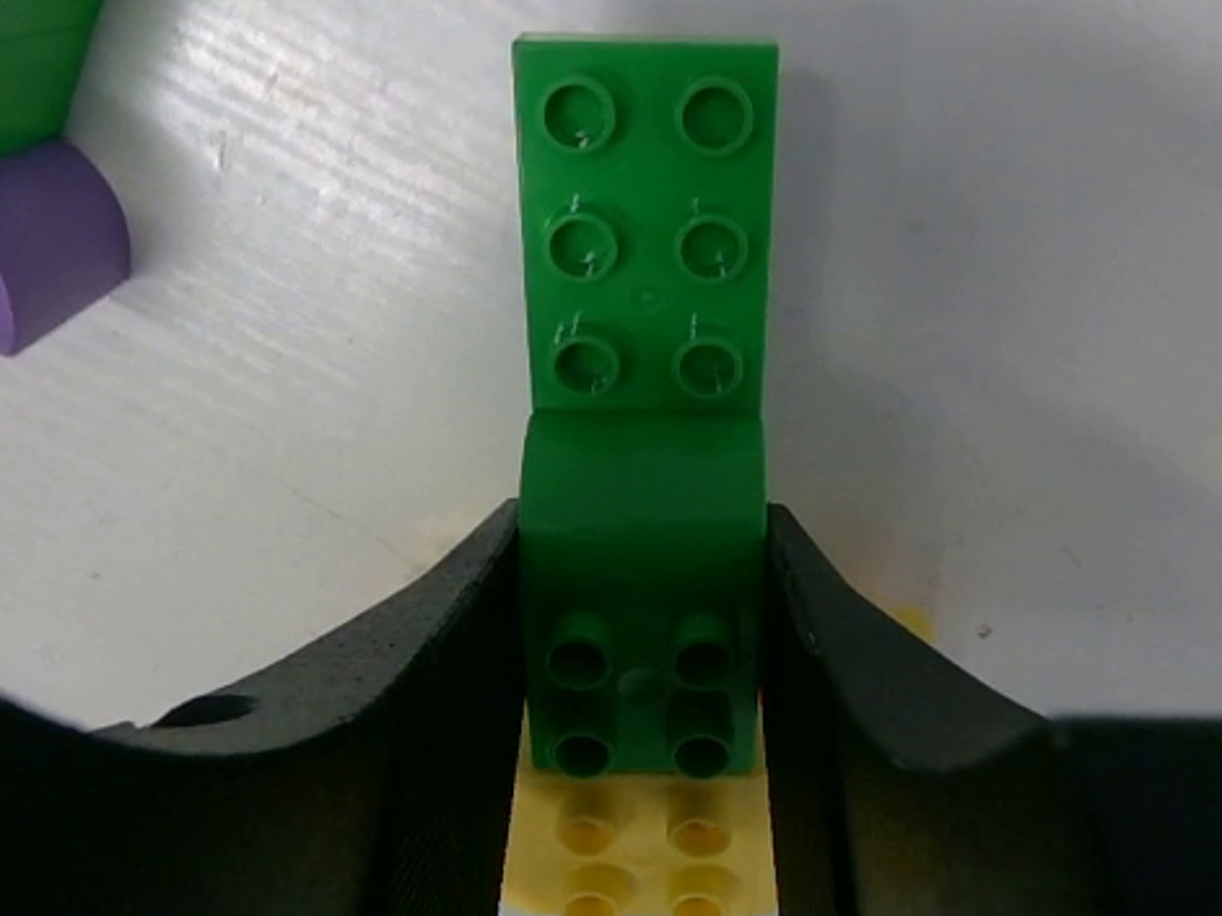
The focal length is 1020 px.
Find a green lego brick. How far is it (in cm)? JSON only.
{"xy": [647, 136], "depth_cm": 12.0}
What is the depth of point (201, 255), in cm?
16.5
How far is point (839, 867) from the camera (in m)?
0.063
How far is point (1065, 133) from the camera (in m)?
0.154
